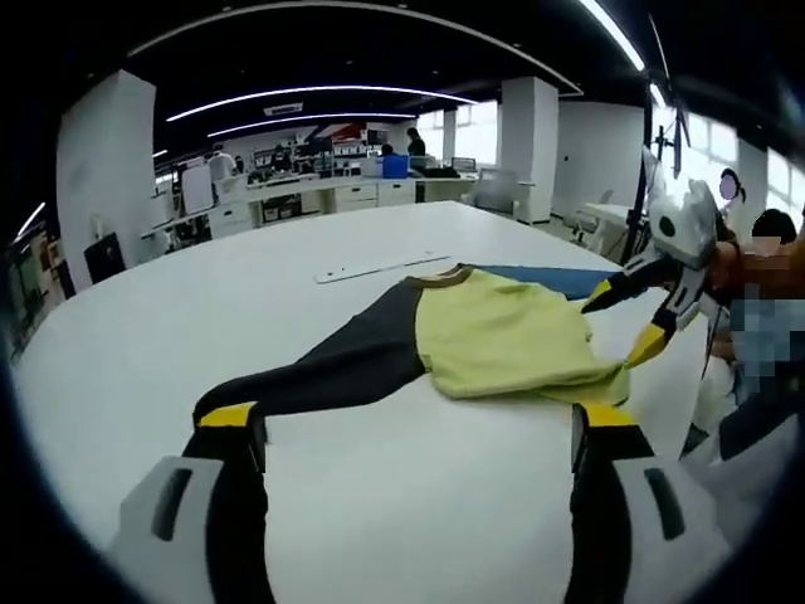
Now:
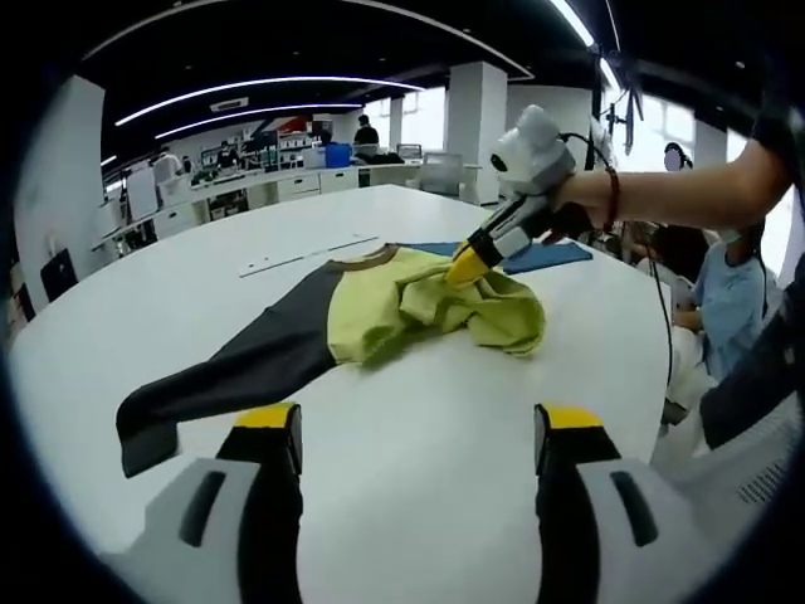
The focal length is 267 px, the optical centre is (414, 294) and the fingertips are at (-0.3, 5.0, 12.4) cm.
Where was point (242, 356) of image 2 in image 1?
[335, 359]
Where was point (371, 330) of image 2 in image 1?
[458, 345]
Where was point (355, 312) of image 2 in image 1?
[440, 327]
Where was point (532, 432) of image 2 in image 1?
[570, 430]
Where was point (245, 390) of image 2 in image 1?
[339, 391]
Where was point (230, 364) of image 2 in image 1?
[323, 365]
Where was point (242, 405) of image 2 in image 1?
[332, 405]
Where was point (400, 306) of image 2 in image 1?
[483, 326]
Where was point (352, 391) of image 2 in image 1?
[432, 402]
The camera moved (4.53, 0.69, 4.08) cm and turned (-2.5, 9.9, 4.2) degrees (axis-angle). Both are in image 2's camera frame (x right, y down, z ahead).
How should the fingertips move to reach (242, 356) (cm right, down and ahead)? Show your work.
Match in image 1: (335, 359)
Lens distortion: too large to triangulate
Depth ~ 22.4 cm
Right of the camera ~ -17.6 cm
Down from the camera ~ 6.3 cm
Offset = (right, down, depth) - fingertips = (-17.6, 6.3, 22.4) - (-0.3, 5.0, 12.4) = (-17.3, 1.3, 10.0) cm
Is that point where the fingertips would close? no
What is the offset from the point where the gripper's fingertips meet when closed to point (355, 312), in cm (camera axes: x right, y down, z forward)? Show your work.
Match in image 1: (440, 327)
Lens distortion: small
With the camera's turn undone = (440, 327) rotated by (2.5, -9.9, -4.2) degrees = (396, 315)
Shift in x = 396 - 355 = 41 px
Pixels from centre = 396 - 414 = -18 px
Depth = (focal length * move right - pixels from centre * move ahead) / shift = (267 * 4.53 - (-18) * 4.08) / 41 = (1209.51 - (-73.44)) / 41 = 1282.95 / 41 = 31.3 cm
Right of the camera ~ -7.1 cm
Down from the camera ~ 2.1 cm
Offset = (right, down, depth) - fingertips = (-7.1, 2.1, 31.3) - (-0.3, 5.0, 12.4) = (-6.8, -2.9, 18.9) cm
Is that point where the fingertips would close? no
